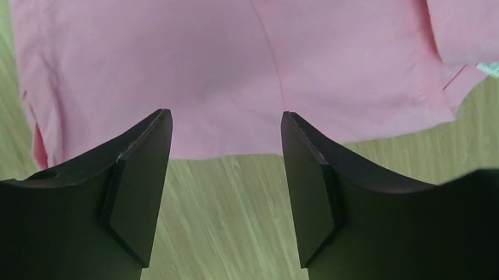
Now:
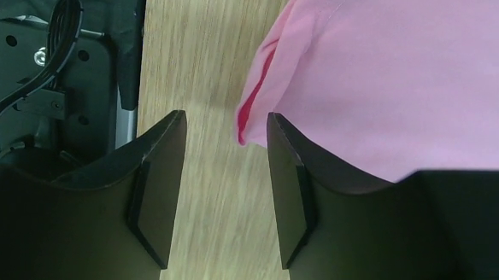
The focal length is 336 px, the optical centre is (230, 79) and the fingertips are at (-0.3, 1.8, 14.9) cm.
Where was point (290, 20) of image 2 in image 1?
[21, 66]
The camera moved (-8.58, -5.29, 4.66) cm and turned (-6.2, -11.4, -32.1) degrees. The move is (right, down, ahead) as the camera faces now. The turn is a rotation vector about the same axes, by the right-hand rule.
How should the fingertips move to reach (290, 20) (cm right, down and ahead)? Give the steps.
Same point in image 1: (21, 66)
Lens distortion: small
Corrected for the turn = (21, 66) rotated by (6.2, 11.4, 32.1) degrees = (142, -51)
Shift in x = 142 - 290 = -148 px
Pixels from centre = 142 - 230 = -88 px
Depth = (focal length · move right - pixels from centre · move ahead) / shift = (336 · (-8.58) - (-88) · 4.66) / (-148) = (-2882.88 - (-410.08)) / (-148) = -2472.8 / (-148) = 16.7 cm
Right of the camera = (x - centre x) · depth / focal length = (290 - 230) · 16.7 / 336 = 3.0 cm
Down from the camera = (y - centre y) · depth / focal length = (20 - 79) · 16.7 / 336 = -2.9 cm
From the fingertips = (right, down, depth) - fingertips = (3.0, -2.9, 16.7) - (-0.3, 1.8, 14.9) = (3.3, -4.7, 1.8) cm
Between the fingers? no
